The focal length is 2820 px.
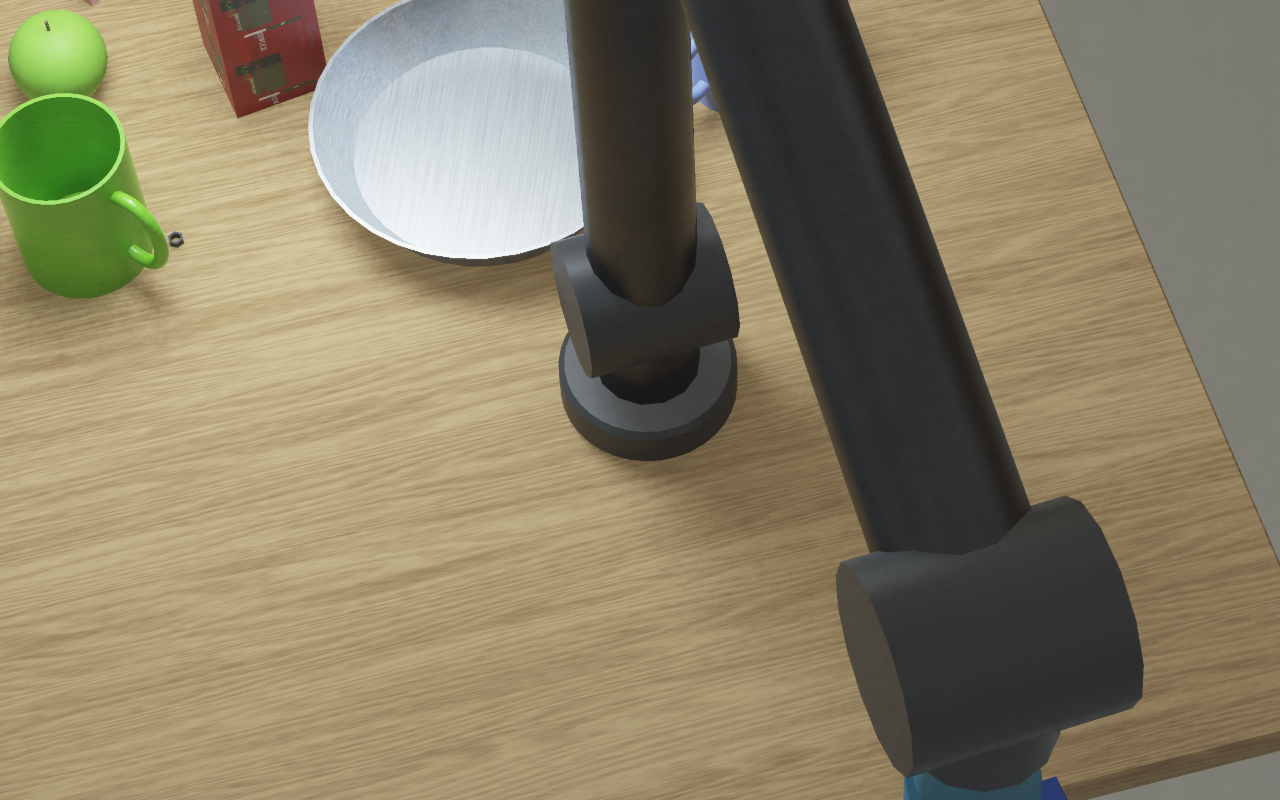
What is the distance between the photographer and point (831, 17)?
3.904 ft

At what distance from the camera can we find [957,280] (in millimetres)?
1928

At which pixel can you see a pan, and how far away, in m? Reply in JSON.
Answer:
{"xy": [453, 129], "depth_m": 2.001}

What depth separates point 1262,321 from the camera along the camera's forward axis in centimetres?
300.6

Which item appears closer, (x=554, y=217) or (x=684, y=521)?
(x=684, y=521)

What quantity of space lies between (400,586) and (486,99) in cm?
39.2

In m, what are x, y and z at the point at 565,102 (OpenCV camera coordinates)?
(-0.053, -0.213, 2.011)

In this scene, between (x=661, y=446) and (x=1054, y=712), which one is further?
(x=661, y=446)

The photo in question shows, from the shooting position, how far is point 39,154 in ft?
6.33

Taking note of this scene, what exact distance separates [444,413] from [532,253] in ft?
0.42

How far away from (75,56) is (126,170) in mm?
148

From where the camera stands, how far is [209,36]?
1989mm

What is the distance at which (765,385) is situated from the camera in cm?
188.8

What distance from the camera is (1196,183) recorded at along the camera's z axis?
3.10 meters

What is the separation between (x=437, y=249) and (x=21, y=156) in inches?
11.39

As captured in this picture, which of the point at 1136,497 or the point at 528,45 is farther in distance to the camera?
the point at 528,45

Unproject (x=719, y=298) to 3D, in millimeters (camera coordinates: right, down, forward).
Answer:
(50, -63, 1754)

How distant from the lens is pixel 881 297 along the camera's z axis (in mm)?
1148
